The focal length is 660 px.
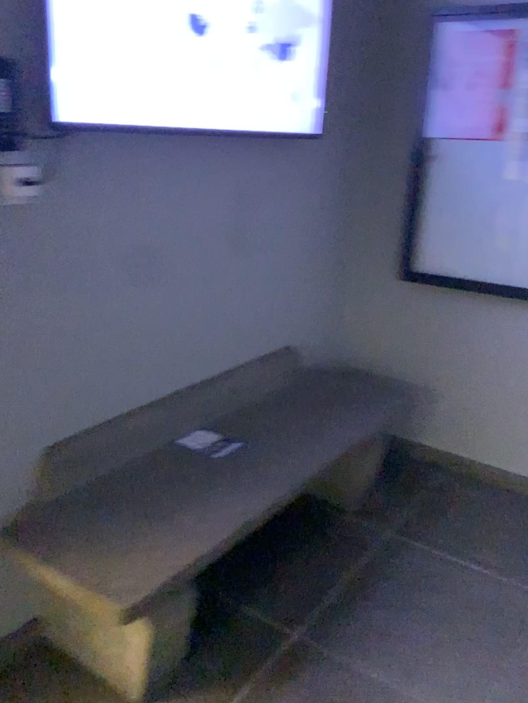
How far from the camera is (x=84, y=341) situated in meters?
1.98

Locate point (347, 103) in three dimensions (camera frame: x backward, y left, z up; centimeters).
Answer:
(-294, -38, 112)

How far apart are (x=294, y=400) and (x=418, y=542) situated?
73 cm

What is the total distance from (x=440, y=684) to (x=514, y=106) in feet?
6.86

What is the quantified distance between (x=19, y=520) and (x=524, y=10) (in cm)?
251

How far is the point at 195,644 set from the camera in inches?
78.8

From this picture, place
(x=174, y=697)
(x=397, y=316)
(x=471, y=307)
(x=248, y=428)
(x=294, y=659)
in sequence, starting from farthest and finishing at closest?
(x=397, y=316) → (x=471, y=307) → (x=248, y=428) → (x=294, y=659) → (x=174, y=697)

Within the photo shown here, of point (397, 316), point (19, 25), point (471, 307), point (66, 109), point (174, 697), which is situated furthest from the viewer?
point (397, 316)

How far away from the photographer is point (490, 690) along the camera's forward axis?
188cm

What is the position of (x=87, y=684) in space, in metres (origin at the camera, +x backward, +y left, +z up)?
(-1.85, 0.49, -0.93)

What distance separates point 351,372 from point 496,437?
0.74 meters

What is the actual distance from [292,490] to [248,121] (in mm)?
1272

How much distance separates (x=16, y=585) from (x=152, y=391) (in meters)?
0.74

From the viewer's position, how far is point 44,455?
193 centimetres

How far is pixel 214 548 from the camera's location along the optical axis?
1.74 metres

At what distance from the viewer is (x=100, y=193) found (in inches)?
75.1

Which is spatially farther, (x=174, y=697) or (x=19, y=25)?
(x=174, y=697)

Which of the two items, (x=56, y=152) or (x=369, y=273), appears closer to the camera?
(x=56, y=152)

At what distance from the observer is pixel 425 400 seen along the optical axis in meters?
3.12

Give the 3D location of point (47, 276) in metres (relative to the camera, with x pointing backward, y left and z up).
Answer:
(-1.81, 0.60, 0.21)

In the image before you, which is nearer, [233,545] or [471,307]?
[233,545]

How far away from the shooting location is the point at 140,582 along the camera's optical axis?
157 cm

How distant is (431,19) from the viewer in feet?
8.76
